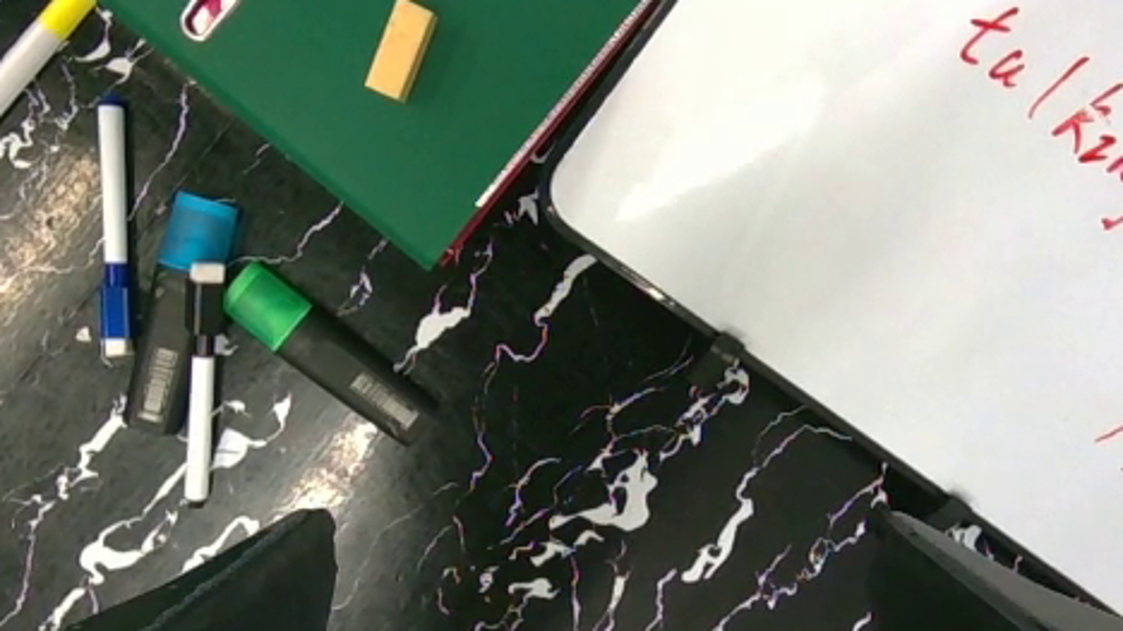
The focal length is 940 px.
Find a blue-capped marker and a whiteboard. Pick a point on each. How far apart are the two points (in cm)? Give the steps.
Blue-capped marker: pixel (111, 116), depth ≈ 39.8 cm
Whiteboard: pixel (1109, 356), depth ≈ 40.7 cm
Offset in the image plane ≈ 44.3 cm
Depth offset = 40.7 − 39.8 = 0.9 cm
Total distance = √(offset in the image plane² + depth offset²) = √(44.3² + 0.9²) = 44.3 cm
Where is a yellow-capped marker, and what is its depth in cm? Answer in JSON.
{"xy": [10, 82], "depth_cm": 39.1}
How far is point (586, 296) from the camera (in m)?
0.45
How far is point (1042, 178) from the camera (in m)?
0.37
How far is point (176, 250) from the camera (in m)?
0.40
